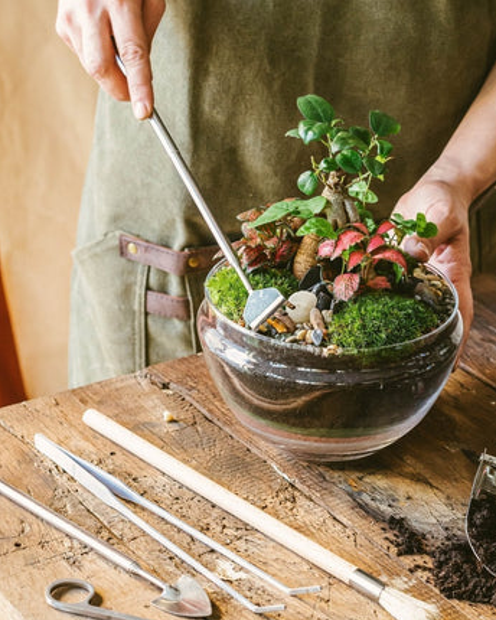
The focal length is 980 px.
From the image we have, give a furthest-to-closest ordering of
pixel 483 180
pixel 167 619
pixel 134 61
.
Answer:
pixel 483 180 > pixel 134 61 > pixel 167 619

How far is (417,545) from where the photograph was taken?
2.47 ft

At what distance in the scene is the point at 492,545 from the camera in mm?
731

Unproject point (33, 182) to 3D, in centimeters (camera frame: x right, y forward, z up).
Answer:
(-39, 181, 24)

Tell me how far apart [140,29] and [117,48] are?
3cm

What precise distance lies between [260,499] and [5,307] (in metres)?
0.90

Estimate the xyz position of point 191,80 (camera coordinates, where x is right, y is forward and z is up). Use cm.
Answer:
(-6, 109, 26)

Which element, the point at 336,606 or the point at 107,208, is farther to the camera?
the point at 107,208

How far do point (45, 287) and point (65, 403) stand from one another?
41.5 inches

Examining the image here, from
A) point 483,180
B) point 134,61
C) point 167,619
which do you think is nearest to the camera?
point 167,619

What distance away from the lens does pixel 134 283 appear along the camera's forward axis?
121 centimetres

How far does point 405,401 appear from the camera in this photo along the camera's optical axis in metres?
0.76

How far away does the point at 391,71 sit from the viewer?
113 cm

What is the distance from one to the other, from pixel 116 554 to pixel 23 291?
4.06ft

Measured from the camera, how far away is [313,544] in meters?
0.73

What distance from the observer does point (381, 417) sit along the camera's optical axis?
765mm

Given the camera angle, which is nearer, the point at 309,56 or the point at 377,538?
the point at 377,538

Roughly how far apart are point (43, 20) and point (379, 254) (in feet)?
3.76

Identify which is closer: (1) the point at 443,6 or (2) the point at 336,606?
(2) the point at 336,606

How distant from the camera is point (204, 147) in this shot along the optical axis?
3.67 ft

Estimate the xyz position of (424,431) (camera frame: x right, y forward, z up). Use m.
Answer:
(0.16, 0.89, -0.11)

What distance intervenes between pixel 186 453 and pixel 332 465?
124 mm

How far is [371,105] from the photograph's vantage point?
3.76ft
